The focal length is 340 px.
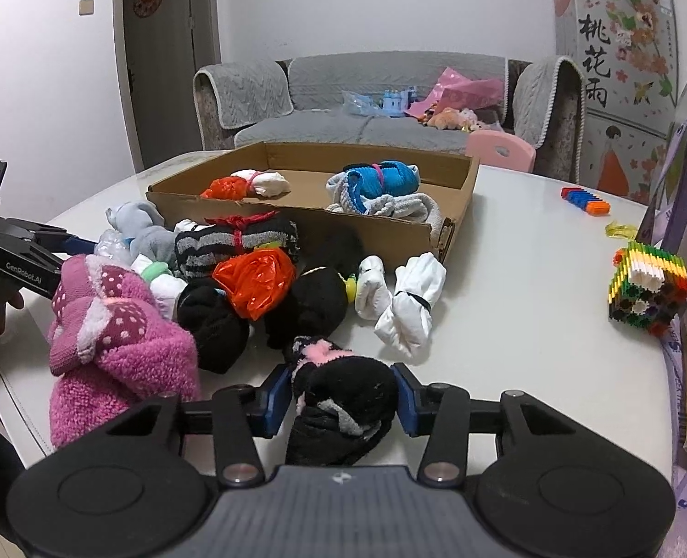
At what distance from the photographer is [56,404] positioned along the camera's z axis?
9.4cm

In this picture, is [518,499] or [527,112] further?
[527,112]

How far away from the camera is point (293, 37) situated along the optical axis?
162.4cm

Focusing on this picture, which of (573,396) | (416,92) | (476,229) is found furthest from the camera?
(416,92)

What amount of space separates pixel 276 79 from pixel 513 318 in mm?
1777

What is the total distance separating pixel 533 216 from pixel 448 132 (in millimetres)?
925

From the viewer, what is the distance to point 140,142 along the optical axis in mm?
2194

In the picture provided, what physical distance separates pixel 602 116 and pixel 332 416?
4.697 ft

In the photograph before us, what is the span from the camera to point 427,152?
0.396m

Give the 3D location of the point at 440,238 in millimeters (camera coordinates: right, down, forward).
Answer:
(62, -26, 213)

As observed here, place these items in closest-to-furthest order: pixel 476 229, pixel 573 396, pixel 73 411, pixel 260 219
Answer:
1. pixel 73 411
2. pixel 573 396
3. pixel 260 219
4. pixel 476 229

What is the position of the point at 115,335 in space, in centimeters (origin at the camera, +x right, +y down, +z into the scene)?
(-8.7, 2.0, 10.9)

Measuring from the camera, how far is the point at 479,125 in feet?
3.714

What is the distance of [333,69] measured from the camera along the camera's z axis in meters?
1.563

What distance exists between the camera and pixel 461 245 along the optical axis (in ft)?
0.942

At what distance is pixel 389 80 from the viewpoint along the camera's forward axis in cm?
147.6

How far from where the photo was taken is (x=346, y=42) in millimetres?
1554

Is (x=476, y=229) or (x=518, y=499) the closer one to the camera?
(x=518, y=499)

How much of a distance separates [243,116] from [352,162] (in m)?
1.237

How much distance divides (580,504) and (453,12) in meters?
1.922

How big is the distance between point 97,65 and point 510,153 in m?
1.750

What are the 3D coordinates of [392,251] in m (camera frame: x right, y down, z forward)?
(0.033, -0.019, 0.229)

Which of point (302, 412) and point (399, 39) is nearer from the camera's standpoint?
point (302, 412)
